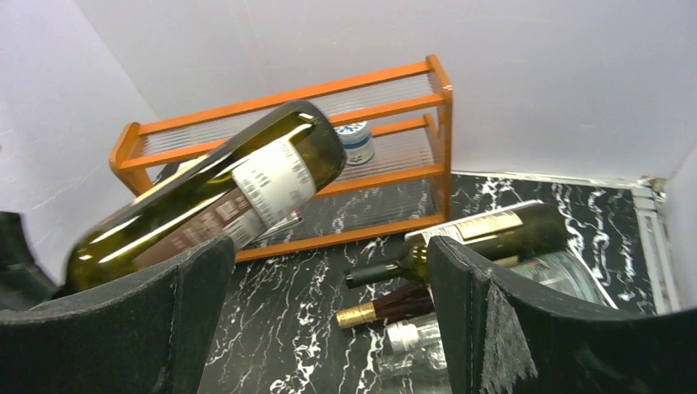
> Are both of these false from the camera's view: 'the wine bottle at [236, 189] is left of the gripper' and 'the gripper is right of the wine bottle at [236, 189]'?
no
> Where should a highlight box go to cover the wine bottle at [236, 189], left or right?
left
